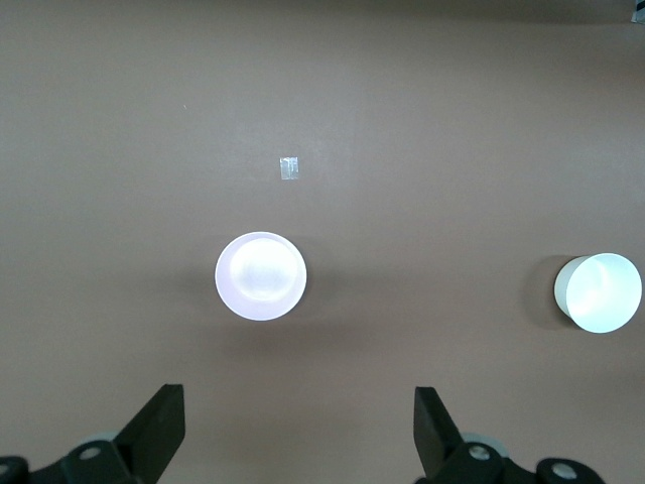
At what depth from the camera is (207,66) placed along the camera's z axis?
0.521m

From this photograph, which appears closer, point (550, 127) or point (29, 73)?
point (29, 73)

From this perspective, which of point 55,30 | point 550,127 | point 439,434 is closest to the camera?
point 439,434

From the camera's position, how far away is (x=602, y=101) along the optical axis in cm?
57.7

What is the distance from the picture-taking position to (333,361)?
58.3 cm

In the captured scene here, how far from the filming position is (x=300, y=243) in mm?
560

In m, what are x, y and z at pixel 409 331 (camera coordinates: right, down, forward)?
(0.127, 0.128, 0.589)

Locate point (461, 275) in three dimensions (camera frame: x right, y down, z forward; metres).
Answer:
(0.204, 0.044, 0.587)

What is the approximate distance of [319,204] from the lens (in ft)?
1.825

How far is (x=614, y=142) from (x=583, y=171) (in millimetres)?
65

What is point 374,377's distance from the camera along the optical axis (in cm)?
59.2

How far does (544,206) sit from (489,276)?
0.135 m

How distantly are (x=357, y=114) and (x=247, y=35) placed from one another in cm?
18.0

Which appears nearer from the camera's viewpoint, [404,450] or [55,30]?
[55,30]

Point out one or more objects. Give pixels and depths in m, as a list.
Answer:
- pink bowl (261, 275): 0.558 m
- white bowl (599, 292): 0.608 m

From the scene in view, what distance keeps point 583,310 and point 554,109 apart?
0.311 m

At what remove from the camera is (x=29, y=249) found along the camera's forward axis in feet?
1.726

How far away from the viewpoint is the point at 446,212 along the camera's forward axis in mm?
574
